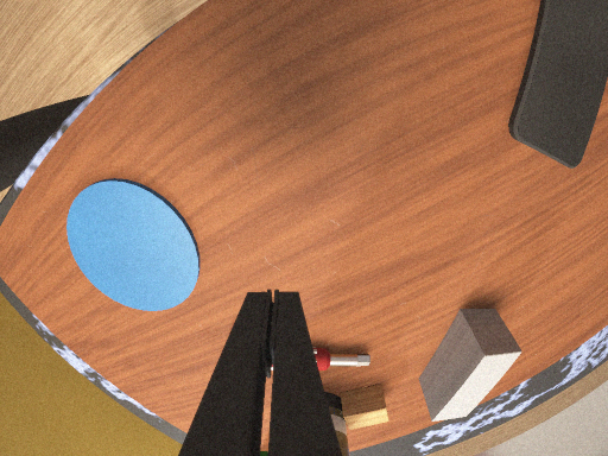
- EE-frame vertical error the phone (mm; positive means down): -83
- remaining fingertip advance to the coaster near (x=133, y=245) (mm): 74
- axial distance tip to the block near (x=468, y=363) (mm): 40
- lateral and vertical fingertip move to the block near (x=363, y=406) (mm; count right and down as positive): (+61, +178)
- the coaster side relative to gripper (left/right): left
